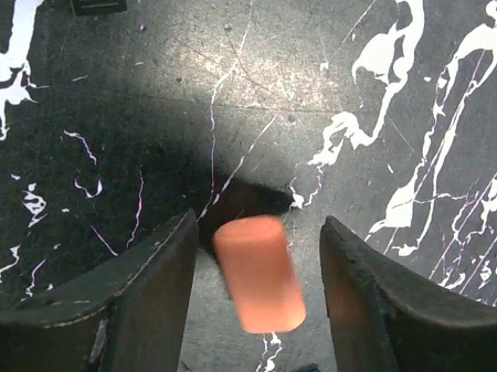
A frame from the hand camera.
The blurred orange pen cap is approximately 23mm in width.
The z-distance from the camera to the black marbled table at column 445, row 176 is 177mm.
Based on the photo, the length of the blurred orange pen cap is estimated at 40mm.
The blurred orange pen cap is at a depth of 140mm.
